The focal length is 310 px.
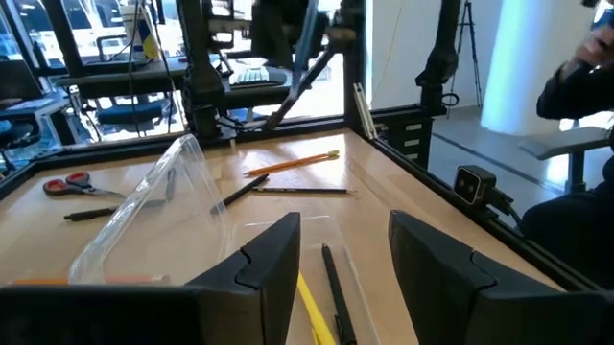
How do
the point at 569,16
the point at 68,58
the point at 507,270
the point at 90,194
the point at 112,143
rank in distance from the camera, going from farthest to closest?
the point at 569,16
the point at 68,58
the point at 112,143
the point at 90,194
the point at 507,270

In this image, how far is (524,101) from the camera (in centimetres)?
305.6

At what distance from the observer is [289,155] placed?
2.216 feet

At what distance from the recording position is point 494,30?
3406 mm

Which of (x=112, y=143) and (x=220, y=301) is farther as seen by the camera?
(x=112, y=143)

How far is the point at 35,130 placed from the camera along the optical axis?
2.59 metres

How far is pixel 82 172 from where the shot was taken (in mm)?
636

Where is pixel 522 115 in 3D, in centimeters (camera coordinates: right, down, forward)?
(214.9, -60.9, 311.0)

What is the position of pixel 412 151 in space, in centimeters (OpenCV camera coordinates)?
(29.6, -6.9, 89.9)

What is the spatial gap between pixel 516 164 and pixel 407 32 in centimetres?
170.1

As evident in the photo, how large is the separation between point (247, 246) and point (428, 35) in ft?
12.35

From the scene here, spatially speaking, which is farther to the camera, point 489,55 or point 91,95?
point 489,55

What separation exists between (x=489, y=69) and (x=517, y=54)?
64.1 centimetres

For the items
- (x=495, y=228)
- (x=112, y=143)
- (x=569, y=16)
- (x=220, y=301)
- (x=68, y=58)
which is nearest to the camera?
(x=220, y=301)

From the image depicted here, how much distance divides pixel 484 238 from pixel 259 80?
0.96 metres

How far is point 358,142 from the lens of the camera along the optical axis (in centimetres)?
72.9

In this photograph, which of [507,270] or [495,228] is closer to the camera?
[507,270]

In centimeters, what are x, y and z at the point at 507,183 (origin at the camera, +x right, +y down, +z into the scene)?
(147.5, 5.9, 230.6)

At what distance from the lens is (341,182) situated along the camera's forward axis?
0.55 m

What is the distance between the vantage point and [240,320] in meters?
0.05

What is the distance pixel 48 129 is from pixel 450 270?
3.41 meters

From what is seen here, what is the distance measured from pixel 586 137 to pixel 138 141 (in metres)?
1.18

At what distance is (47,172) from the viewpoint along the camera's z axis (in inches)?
26.62
